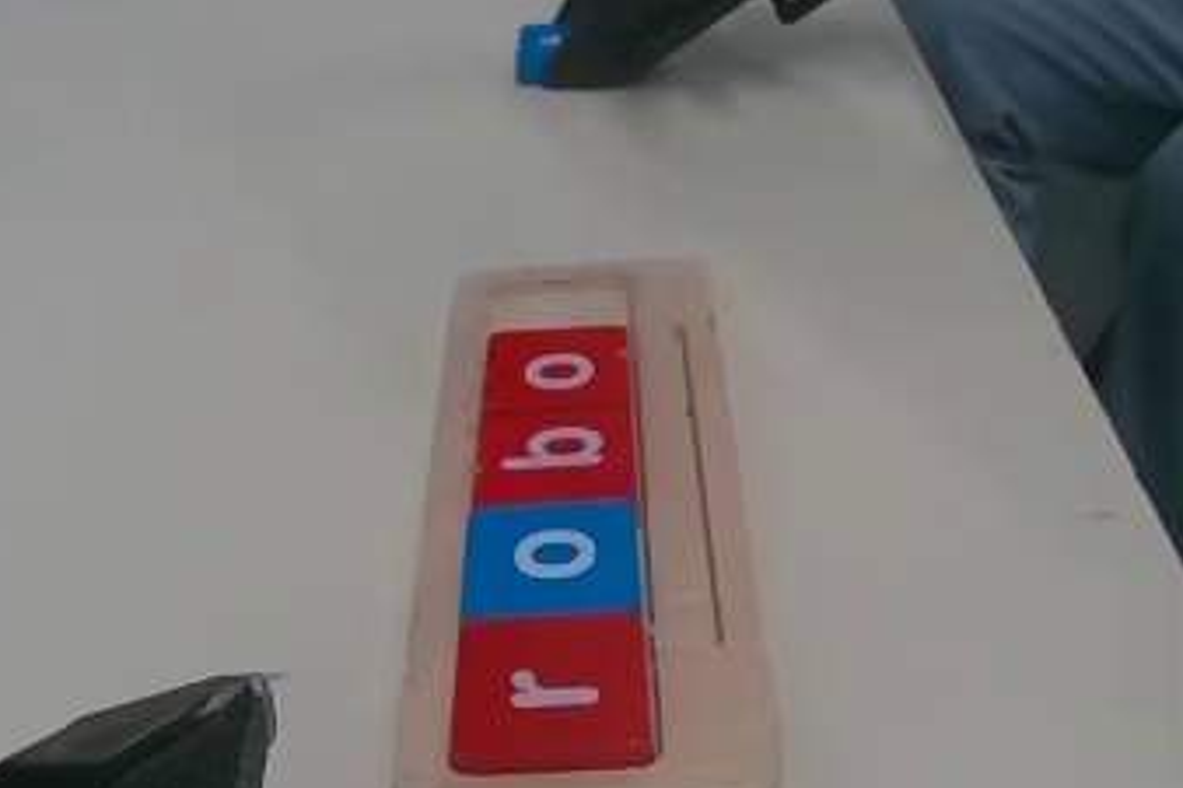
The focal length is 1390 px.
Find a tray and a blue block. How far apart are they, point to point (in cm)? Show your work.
Tray: at (719, 548), depth ≈ 24.2 cm
Blue block: at (540, 57), depth ≈ 40.4 cm
Offset across the image ≈ 15.5 cm
Depth offset = 40.4 - 24.2 = 16.2 cm
Straight-line distance = √(offset across the image² + depth offset²) = √(15.5² + 16.2²) = 22.4 cm
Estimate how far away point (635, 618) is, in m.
0.225
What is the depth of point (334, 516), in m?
0.259
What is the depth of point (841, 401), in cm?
27.8
